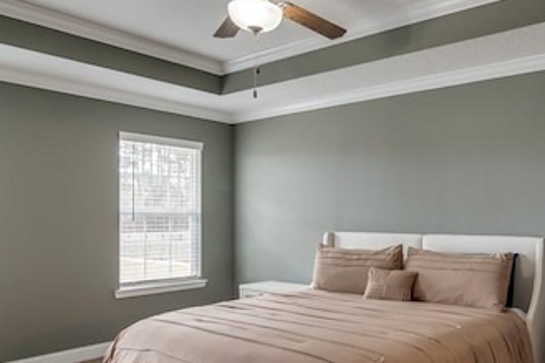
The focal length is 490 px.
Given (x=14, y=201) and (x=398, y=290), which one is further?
(x=14, y=201)

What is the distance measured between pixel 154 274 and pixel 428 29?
3572mm

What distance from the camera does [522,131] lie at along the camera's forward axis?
3484 mm

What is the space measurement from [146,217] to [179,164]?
68 cm

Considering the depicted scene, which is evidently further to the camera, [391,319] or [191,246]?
[191,246]

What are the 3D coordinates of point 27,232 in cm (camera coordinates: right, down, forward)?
(-195, 45, 450)

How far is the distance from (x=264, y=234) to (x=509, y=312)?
309 centimetres

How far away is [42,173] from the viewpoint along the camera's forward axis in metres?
4.60

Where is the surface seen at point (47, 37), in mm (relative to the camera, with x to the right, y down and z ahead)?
(-1519, -983, 3962)

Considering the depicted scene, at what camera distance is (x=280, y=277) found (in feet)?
17.4

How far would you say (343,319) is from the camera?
2.83m

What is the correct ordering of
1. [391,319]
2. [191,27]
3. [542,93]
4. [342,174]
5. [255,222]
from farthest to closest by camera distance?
[255,222] > [342,174] > [191,27] > [542,93] > [391,319]

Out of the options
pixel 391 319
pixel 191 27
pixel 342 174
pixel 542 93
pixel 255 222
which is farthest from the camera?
pixel 255 222

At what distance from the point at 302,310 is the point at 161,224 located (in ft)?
8.46

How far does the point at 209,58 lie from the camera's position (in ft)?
15.8

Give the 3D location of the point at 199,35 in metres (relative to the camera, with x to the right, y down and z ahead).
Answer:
(-0.53, -1.12, 4.19)

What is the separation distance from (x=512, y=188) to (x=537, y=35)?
112 cm

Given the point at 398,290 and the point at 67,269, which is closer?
the point at 398,290

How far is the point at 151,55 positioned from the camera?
449 centimetres

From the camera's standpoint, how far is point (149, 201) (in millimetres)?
5274

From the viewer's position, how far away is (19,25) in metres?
3.85

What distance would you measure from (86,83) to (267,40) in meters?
1.68

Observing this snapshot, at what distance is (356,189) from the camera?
466cm
